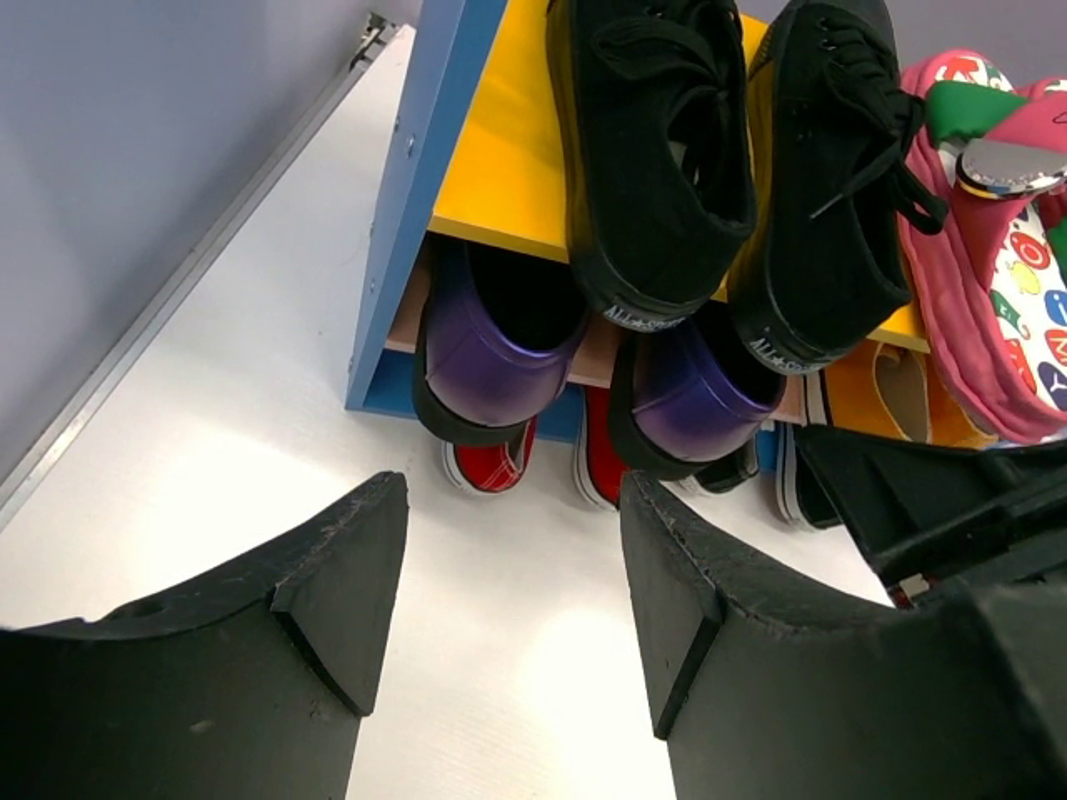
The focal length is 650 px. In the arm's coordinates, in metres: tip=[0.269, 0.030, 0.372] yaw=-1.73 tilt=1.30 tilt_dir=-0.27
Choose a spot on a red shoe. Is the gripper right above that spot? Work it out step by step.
Red shoe: pixel (484, 470)
Going straight down, the gripper lands at: (352, 614)
Error right in the image ≈ 0.077 m
Error up in the image ≈ 0.095 m
Image right, in the arm's axes = (cos(yaw), sin(yaw)) = (cos(-1.73), sin(-1.73)) = (-0.159, -0.987)
Image up, in the arm's axes = (-sin(yaw), cos(yaw)) = (0.987, -0.159)
Move = error right × image right + error up × image up = 0.077 × (-0.159, -0.987) + 0.095 × (0.987, -0.159) = (0.082, -0.091) m
New position = tip + move = (0.269, 0.030) + (0.082, -0.091) = (0.351, -0.061) m
Length of the move = √(0.082² + (-0.091)²) = 0.122 m
Lined up (within 0.02 m)? 0.122 ≥ 0.02, so no
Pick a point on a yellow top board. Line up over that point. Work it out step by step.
Yellow top board: pixel (502, 199)
Going straight down, the gripper lands at: (352, 614)
Error right in the image ≈ 0.023 m
Error up in the image ≈ 0.154 m
Image right, in the arm's axes = (cos(yaw), sin(yaw)) = (cos(-1.73), sin(-1.73)) = (-0.159, -0.987)
Image up, in the arm's axes = (-sin(yaw), cos(yaw)) = (0.987, -0.159)
Move = error right × image right + error up × image up = 0.023 × (-0.159, -0.987) + 0.154 × (0.987, -0.159) = (0.148, -0.047) m
New position = tip + move = (0.269, 0.030) + (0.148, -0.047) = (0.417, -0.017) m
Length of the move = √(0.148² + (-0.047)²) = 0.155 m
Lined up already (within 0.02 m)? 0.155 ≥ 0.02, so no
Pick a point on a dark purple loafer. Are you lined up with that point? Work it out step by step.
Dark purple loafer: pixel (505, 315)
Going straight down, the gripper lands at: (352, 614)
Error right in the image ≈ 0.039 m
Error up in the image ≈ 0.123 m
Image right, in the arm's axes = (cos(yaw), sin(yaw)) = (cos(-1.73), sin(-1.73)) = (-0.159, -0.987)
Image up, in the arm's axes = (-sin(yaw), cos(yaw)) = (0.987, -0.159)
Move = error right × image right + error up × image up = 0.039 × (-0.159, -0.987) + 0.123 × (0.987, -0.159) = (0.115, -0.058) m
New position = tip + move = (0.269, 0.030) + (0.115, -0.058) = (0.384, -0.028) m
Length of the move = √(0.115² + (-0.058)²) = 0.129 m
Lined up (within 0.02 m)? 0.129 ≥ 0.02, so no
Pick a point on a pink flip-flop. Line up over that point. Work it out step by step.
Pink flip-flop: pixel (984, 274)
Going straight down, the gripper lands at: (352, 614)
Error right in the image ≈ 0.260 m
Error up in the image ≈ 0.141 m
Image right, in the arm's axes = (cos(yaw), sin(yaw)) = (cos(-1.73), sin(-1.73)) = (-0.159, -0.987)
Image up, in the arm's axes = (-sin(yaw), cos(yaw)) = (0.987, -0.159)
Move = error right × image right + error up × image up = 0.260 × (-0.159, -0.987) + 0.141 × (0.987, -0.159) = (0.098, -0.279) m
New position = tip + move = (0.269, 0.030) + (0.098, -0.279) = (0.367, -0.249) m
Length of the move = √(0.098² + (-0.279)²) = 0.296 m
Lined up already (within 0.02 m)? 0.296 ≥ 0.02, so no
